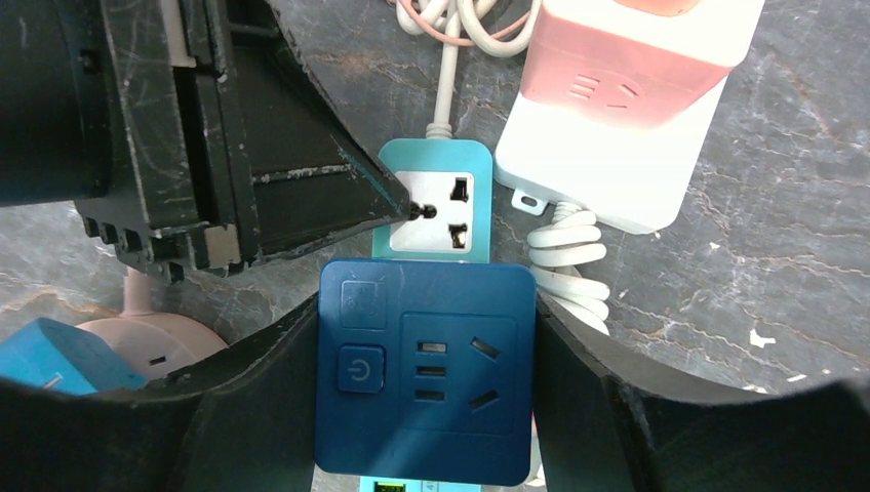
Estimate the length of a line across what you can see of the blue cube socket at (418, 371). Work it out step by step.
Actual size ≈ 5.6 cm
Endpoints: (318, 368), (532, 375)
Size in the image = √((532 - 318)² + (375 - 368)²) = 214 px
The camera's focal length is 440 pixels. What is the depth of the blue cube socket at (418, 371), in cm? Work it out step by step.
Distance = focal length × actual size / size in the image = 440 × 5.6 / 214 = 11.5 cm
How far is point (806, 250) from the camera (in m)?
0.201
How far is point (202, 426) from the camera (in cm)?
6.2
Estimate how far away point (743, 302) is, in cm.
20.1
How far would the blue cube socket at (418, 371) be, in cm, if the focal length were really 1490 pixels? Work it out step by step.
Distance = focal length × actual size / size in the image = 1490 × 5.6 / 214 = 39.0 cm
